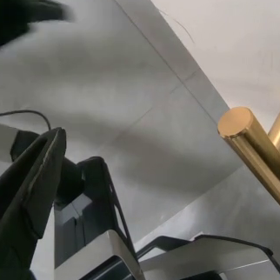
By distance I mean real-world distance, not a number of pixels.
Prompt: Checking: how far is the spot at <132, 200> from the spot at <149, 11>?
Response: 21.7 inches.

Prompt: Where along the depth axis is the spot at <265, 253>, counting from the camera?
Response: 20.6 inches.

Prompt: The spot at <132, 200> is how far from the camera?
Response: 35.1 inches.

Prompt: Distance between the spot at <265, 253> and the spot at <140, 103> please
Response: 16.5 inches.

Prompt: I want to know how far the spot at <21, 103> is from the spot at <129, 126>.
Response: 10.0 inches.

Prompt: What's the distance from my viewpoint to the spot at <21, 103>?
Response: 25.1 inches.

Prompt: Is the spot at <149, 11> more remote from the camera than the spot at <129, 126>? Return a boolean.
Response: False

